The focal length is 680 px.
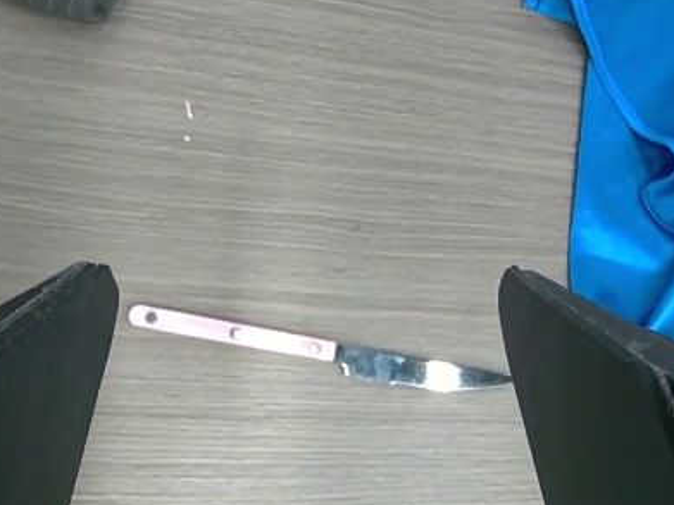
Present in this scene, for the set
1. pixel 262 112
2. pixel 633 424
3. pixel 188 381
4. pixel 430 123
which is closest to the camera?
pixel 633 424

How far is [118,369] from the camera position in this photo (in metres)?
0.361

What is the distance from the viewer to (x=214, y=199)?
0.388 m

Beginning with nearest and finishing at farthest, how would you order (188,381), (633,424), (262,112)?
(633,424) < (188,381) < (262,112)

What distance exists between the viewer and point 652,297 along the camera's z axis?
0.459 m

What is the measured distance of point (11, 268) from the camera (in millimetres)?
353

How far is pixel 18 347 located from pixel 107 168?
29.0 centimetres

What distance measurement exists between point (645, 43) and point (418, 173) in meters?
0.208

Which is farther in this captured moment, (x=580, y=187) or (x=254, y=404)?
(x=580, y=187)

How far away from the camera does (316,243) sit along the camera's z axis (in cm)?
40.1

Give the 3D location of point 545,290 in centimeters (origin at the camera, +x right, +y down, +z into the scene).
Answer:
(3.8, 0.7, 12.5)

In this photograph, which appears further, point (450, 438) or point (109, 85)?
point (450, 438)

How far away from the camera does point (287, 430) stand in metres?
0.383

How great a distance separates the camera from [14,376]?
0.330 ft

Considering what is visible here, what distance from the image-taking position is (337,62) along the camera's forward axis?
0.421m

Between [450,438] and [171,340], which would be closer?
[171,340]

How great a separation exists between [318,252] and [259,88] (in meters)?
0.105

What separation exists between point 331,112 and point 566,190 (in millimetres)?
168

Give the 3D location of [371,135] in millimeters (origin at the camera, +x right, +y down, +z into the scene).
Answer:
(21, -74, 421)

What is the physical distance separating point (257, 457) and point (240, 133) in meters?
0.184

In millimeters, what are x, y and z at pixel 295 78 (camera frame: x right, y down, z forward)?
(-26, -108, 411)

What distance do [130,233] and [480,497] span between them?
25.3cm

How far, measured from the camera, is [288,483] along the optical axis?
0.379 metres
